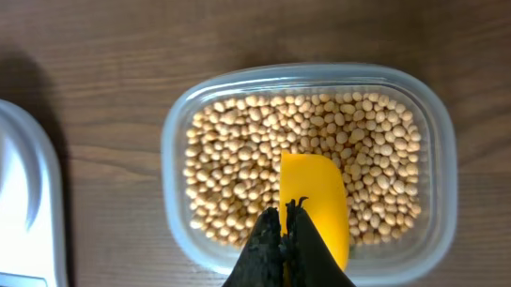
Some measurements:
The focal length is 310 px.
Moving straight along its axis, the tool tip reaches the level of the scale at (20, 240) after 0.131 m.
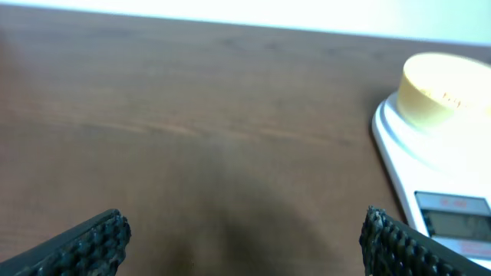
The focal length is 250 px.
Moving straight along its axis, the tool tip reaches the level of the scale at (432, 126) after 0.154 m.
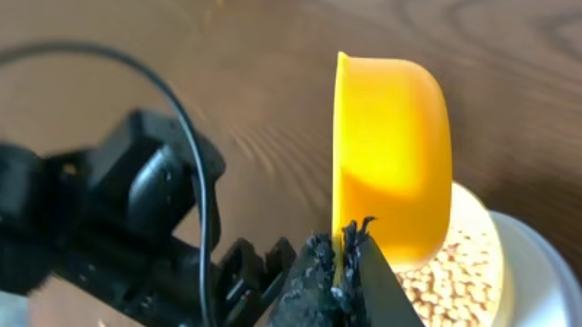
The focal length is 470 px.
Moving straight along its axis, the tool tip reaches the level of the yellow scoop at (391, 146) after 0.026 m.
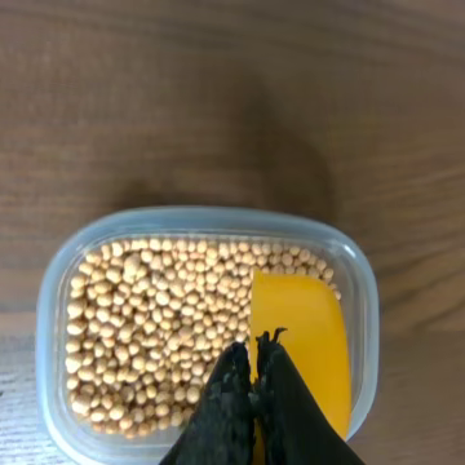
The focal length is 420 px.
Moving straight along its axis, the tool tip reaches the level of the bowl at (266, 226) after 0.120 m.
